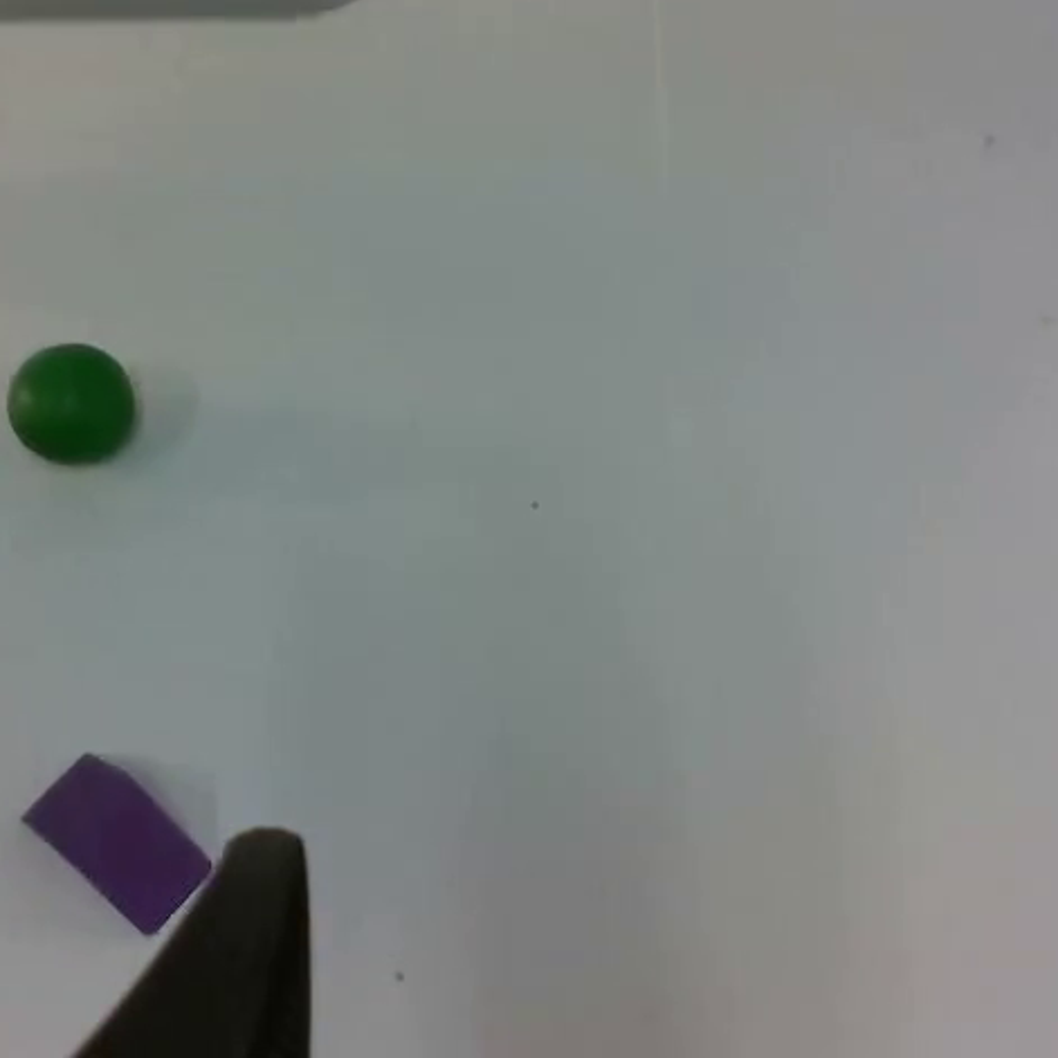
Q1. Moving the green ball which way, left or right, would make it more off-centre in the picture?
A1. left

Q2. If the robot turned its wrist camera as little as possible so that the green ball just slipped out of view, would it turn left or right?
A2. right

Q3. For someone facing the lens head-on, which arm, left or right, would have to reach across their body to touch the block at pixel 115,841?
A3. left

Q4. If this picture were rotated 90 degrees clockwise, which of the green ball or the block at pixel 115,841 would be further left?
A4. the block

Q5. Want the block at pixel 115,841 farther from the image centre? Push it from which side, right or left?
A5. right

